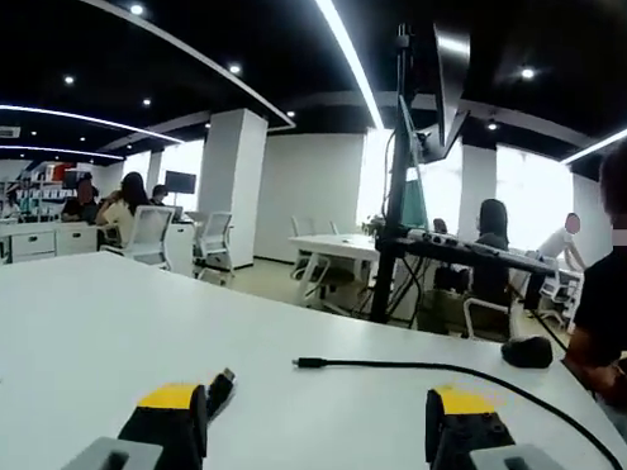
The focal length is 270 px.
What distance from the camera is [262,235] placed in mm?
5275

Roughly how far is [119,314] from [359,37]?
10.067ft

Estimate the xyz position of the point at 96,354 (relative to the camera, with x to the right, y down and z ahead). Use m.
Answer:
(-0.232, 0.119, 0.192)

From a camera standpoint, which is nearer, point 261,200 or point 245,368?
point 245,368

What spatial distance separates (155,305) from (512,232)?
4.871 meters

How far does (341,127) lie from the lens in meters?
4.716

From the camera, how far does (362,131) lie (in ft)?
15.066

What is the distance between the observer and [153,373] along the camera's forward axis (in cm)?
19.6

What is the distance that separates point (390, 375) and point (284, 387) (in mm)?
116

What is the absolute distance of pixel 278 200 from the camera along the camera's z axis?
5173mm

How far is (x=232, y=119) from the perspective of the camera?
389.1 cm

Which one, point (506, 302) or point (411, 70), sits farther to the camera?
point (506, 302)

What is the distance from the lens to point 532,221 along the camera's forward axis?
345.4 cm

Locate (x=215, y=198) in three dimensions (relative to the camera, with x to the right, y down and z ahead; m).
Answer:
(-1.535, -0.601, 4.008)

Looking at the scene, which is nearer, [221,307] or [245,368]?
[245,368]

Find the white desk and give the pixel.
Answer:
(76, 342)

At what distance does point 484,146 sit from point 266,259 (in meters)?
4.644

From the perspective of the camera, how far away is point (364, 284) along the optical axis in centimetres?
274.5
